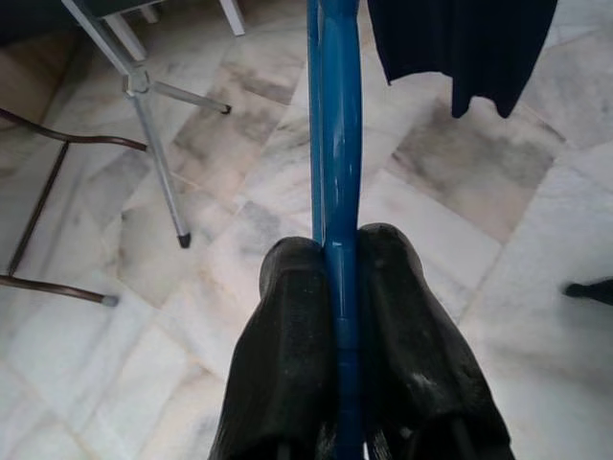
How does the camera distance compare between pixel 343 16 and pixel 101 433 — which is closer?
pixel 343 16

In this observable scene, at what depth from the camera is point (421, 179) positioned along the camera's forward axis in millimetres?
849

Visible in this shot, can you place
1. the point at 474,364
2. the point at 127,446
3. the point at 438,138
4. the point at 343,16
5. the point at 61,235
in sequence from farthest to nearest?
the point at 61,235, the point at 438,138, the point at 127,446, the point at 343,16, the point at 474,364

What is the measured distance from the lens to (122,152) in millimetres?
1144

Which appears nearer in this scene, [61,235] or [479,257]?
[479,257]

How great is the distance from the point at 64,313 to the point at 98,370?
186mm

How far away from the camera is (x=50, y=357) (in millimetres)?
862

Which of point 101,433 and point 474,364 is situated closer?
point 474,364

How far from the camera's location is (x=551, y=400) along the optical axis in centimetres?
60.1

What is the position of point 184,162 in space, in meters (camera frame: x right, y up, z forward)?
(-0.343, 0.182, 1.056)

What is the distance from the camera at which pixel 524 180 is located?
790 millimetres

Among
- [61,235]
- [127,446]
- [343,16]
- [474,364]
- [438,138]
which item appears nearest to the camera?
[474,364]

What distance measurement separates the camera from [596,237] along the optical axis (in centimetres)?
70.2

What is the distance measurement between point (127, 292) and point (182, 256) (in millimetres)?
149

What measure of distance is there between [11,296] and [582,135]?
1.377 metres

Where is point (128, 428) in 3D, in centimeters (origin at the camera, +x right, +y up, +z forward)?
(-34.9, -38.2, 74.4)

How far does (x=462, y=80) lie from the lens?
0.667m

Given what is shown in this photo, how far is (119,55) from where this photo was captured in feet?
2.468

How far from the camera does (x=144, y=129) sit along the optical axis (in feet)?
2.648

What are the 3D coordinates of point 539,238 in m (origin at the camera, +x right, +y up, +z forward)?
(0.428, -0.016, 0.727)

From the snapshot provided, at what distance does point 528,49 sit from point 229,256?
2.193 feet

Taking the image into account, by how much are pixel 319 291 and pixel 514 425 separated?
26.67 inches

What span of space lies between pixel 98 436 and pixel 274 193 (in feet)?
2.007
